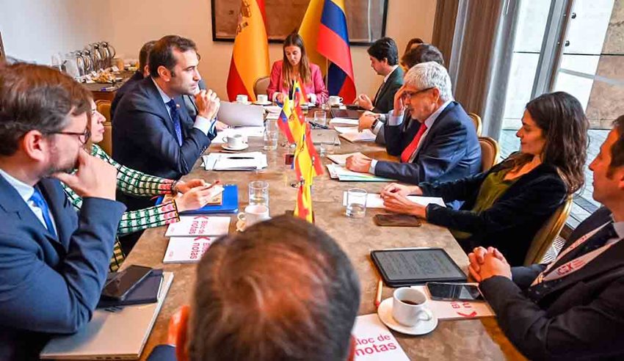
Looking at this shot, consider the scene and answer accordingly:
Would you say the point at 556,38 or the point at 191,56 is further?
the point at 556,38

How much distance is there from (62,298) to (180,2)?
15.0 feet

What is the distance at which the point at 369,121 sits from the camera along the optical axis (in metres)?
2.65

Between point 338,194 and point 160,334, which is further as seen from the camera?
point 338,194

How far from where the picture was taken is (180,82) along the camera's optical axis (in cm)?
210

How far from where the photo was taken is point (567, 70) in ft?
9.87

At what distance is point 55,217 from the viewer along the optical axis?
107 centimetres

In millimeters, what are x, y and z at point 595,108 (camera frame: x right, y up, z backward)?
(1861, 474, -2896)

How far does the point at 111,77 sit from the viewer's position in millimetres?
3865

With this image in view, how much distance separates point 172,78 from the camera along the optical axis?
2.08 metres

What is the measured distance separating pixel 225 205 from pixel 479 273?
0.86 metres

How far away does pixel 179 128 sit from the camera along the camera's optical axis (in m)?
2.27

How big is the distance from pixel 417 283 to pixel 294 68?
2952 mm

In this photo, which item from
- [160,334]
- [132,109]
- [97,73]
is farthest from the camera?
[97,73]

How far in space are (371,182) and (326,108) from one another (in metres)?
1.48

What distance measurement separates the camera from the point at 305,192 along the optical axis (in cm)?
128

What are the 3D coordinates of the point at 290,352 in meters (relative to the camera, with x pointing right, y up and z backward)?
(-0.02, -0.16, -0.42)

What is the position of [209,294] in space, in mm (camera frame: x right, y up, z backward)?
(-105, -117, -453)

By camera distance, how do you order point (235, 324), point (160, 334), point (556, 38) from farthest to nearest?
point (556, 38)
point (160, 334)
point (235, 324)

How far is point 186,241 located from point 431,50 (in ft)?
6.78

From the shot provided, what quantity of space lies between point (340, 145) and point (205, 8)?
3.20 meters

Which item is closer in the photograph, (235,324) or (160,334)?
(235,324)

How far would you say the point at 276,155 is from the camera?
219cm
